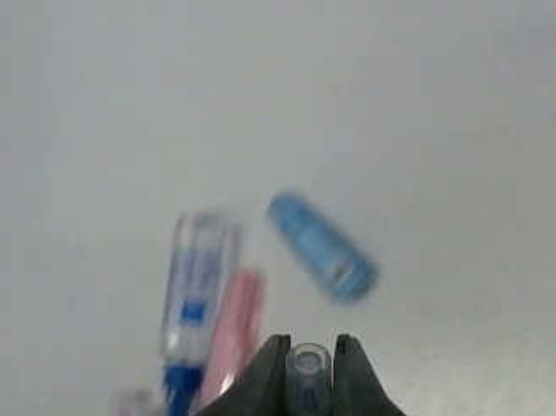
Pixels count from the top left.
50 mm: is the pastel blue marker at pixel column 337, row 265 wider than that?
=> No
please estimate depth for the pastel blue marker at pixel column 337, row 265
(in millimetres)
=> Looks like 369 mm.
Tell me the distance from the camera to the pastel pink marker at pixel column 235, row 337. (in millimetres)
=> 395 mm, roughly.
